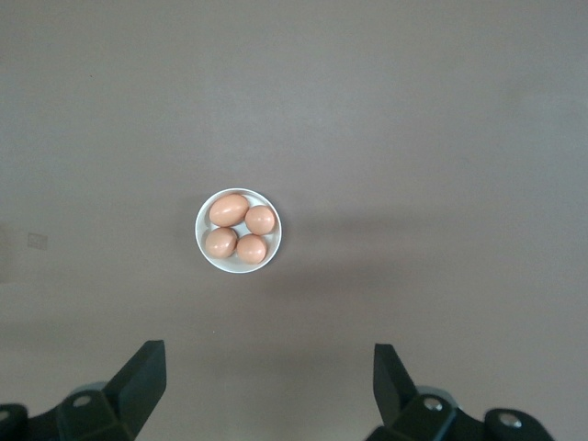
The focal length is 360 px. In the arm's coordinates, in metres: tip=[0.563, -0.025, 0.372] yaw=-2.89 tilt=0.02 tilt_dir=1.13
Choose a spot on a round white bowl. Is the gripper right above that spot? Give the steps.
Round white bowl: at (276, 234)
Spot straight below the gripper: (290, 228)
Error right in the picture: about -0.019 m
Error up in the picture: about -0.002 m
Picture right, in the arm's axes = (cos(yaw), sin(yaw)) = (cos(-2.89), sin(-2.89)) = (-0.969, -0.249)
Picture up, in the arm's axes = (-sin(yaw), cos(yaw)) = (0.249, -0.969)
Move = error right * picture right + error up * picture up = -0.019 * (-0.969, -0.249) + (-0.002) * (0.249, -0.969) = (0.018, 0.007) m
New position = tip + move = (0.563, -0.025) + (0.018, 0.007) = (0.581, -0.018) m
Distance to move = sqrt(0.018^2 + 0.007^2) = 0.019 m
Lined up (within 0.02 m)? 0.019 < 0.02, so yes
